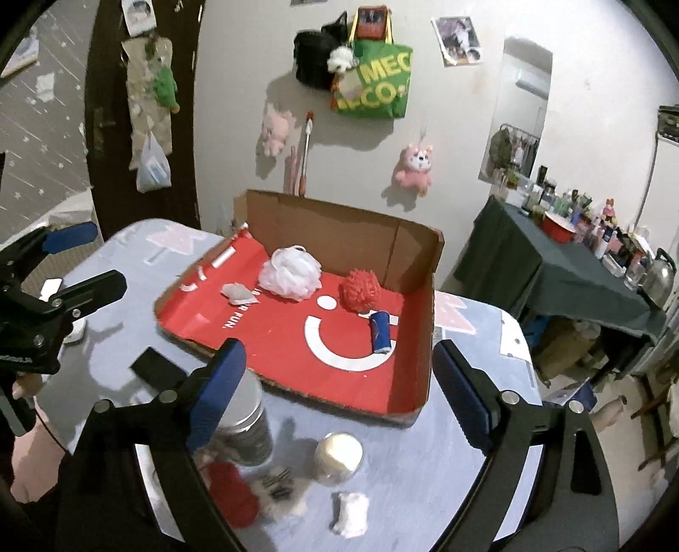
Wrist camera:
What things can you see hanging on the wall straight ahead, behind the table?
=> I can see a green and yellow bag, a black bag, pink plush toys, a picture and a mirror.
Work out how far the round pale lid at pixel (340,457) is from the camera's viewpoint.
=> 17.4cm.
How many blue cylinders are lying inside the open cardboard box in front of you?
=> There is one blue cylinder in the box.
Is it the case that pixel (214,226) is closer to the camera than the crumpled white wad at pixel (238,293)? Reply YES or NO.
=> NO.
I want to know how far the red fuzzy ball at pixel (361,291) is from the spot at pixel (246,421).
=> 27.2cm.
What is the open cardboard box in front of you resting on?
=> A table with a light blue cover
